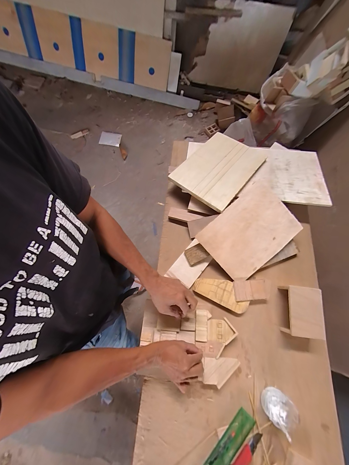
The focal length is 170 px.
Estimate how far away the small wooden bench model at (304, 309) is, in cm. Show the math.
Edge pixels: (301, 286), (301, 337)
Actual size ≈ 15.3 cm
Size in the image = 337 − 286 = 51 px
Depth = focal length × actual size ÷ size in the image = 170 × 15.3 ÷ 51 = 51.0 cm
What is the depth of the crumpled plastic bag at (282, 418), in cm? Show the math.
Edge pixels: (262, 390), (295, 427)
Actual size ≈ 12.7 cm
Size in the image = √((295 − 262)² + (427 − 390)²) = 50 px
Depth = focal length × actual size ÷ size in the image = 170 × 12.7 ÷ 50 = 43.2 cm
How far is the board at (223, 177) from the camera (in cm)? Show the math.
Edge pixels: (241, 142), (195, 198)
Actual size ≈ 26.7 cm
Size in the image = √((241 − 195)² + (198 − 142)²) = 72 px
Depth = focal length × actual size ÷ size in the image = 170 × 26.7 ÷ 72 = 63.0 cm
